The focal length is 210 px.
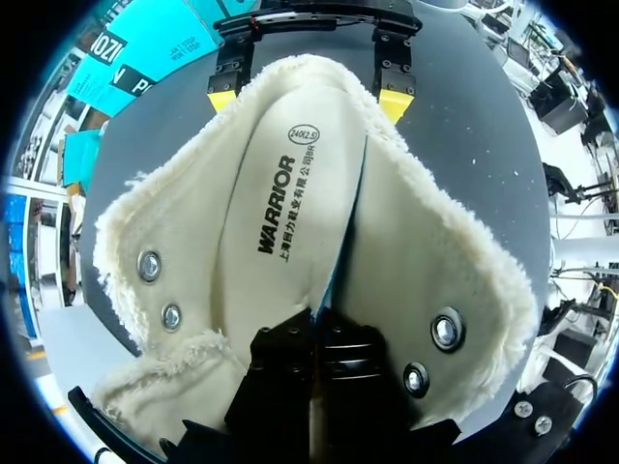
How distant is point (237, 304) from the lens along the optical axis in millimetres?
98

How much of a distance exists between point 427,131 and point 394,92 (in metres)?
0.047

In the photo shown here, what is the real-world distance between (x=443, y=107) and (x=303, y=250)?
0.158 metres

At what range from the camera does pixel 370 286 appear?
84 millimetres

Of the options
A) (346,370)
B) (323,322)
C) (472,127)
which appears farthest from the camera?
(472,127)

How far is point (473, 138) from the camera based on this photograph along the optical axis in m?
0.113

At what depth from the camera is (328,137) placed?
0.304ft

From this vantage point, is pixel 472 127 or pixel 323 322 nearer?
pixel 323 322

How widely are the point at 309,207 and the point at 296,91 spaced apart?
68 mm

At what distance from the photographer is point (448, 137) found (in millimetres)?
116

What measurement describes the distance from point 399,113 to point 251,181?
0.094 meters

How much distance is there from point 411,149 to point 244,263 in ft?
0.414

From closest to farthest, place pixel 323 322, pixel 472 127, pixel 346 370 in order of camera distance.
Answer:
1. pixel 346 370
2. pixel 323 322
3. pixel 472 127

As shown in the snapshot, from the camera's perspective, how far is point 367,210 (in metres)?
0.087

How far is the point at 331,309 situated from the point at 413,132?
128 mm

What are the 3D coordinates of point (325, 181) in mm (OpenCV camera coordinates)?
(5, -26, 94)

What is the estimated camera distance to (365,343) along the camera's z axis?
0.073 metres

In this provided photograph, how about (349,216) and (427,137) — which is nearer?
(349,216)

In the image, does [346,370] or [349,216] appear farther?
[349,216]

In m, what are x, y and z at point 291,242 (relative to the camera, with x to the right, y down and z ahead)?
(-0.011, 0.002, 0.097)

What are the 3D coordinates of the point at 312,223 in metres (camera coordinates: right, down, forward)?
(-0.001, -0.006, 0.095)

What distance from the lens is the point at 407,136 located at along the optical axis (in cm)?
11.9

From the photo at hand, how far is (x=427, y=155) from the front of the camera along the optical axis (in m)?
0.117
